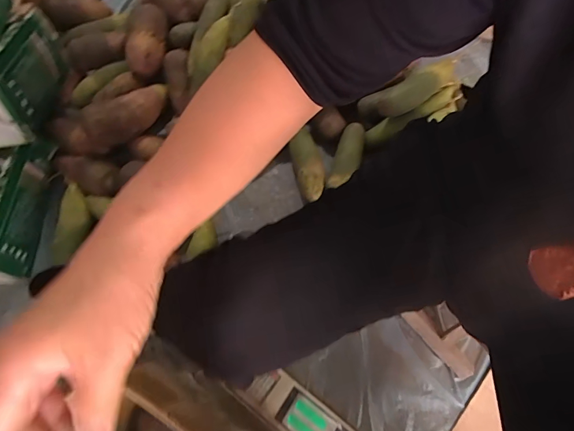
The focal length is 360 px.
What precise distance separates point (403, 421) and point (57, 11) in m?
1.15

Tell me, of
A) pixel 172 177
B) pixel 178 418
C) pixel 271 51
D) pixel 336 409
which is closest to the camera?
pixel 172 177

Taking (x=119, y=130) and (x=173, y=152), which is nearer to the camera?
(x=173, y=152)

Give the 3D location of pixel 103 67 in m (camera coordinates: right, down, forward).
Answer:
(-0.424, -0.341, 0.822)

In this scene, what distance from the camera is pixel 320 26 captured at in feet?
0.73

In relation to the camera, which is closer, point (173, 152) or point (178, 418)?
point (173, 152)

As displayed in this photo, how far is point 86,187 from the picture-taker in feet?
2.31

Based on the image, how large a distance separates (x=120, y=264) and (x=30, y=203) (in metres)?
0.64

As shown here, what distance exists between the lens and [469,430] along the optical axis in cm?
61.1

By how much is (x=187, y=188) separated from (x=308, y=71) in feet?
0.39

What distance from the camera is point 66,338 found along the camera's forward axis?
0.566ft

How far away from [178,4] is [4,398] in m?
0.86

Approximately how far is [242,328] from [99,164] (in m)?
0.55

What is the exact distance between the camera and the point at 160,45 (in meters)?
0.80

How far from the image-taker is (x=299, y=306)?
1.042 ft

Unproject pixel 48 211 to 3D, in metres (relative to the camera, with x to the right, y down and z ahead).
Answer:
(-0.480, -0.009, 0.717)

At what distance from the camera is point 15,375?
0.17 m

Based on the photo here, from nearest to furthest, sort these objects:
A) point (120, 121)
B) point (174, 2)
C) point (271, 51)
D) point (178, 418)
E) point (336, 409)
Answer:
point (271, 51) < point (178, 418) < point (336, 409) < point (120, 121) < point (174, 2)

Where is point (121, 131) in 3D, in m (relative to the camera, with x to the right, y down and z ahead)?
(-0.329, -0.167, 0.707)

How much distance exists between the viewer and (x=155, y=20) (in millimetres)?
779

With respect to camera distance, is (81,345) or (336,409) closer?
(81,345)

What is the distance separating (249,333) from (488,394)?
55.1 centimetres

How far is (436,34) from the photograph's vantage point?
0.672 feet
